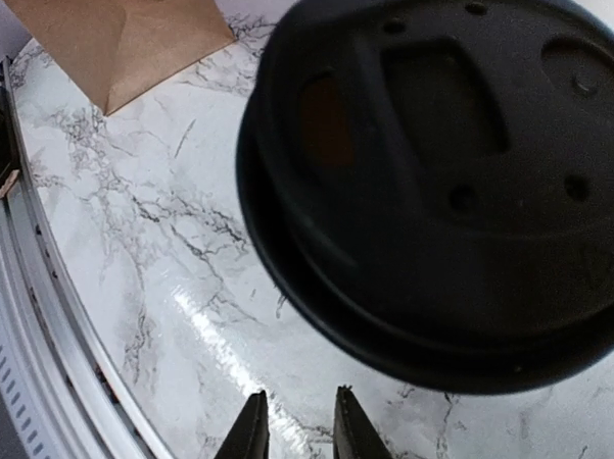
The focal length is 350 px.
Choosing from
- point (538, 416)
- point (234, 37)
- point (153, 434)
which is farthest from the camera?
point (234, 37)

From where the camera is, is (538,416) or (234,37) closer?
(538,416)

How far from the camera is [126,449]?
157 mm

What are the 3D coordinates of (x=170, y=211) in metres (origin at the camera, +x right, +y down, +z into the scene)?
(-0.080, -0.010, 0.195)

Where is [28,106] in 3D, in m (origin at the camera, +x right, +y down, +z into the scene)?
(-0.307, -0.136, 0.287)

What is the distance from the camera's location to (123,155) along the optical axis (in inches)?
8.66

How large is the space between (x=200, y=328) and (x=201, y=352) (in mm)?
12

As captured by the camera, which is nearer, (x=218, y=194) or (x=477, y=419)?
(x=477, y=419)

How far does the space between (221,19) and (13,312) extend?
10.64 inches

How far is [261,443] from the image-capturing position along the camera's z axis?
0.077 meters

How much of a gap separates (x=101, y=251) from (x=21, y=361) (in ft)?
0.378

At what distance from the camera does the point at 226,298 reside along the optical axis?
17.2 cm

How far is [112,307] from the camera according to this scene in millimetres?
184

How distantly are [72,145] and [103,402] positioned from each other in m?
0.200

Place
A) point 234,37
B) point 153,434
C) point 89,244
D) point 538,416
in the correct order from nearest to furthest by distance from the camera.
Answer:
point 538,416 → point 153,434 → point 89,244 → point 234,37

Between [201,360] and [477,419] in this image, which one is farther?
[201,360]

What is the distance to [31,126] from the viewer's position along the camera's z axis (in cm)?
27.1

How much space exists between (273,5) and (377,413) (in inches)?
11.18

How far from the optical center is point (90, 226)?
20.7 cm

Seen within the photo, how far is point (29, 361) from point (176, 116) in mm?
207

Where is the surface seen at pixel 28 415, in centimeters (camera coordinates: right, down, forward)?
(-19.9, 13.4, 17.2)

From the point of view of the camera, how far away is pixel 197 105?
21.8 cm

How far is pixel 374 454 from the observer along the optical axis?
0.205 ft
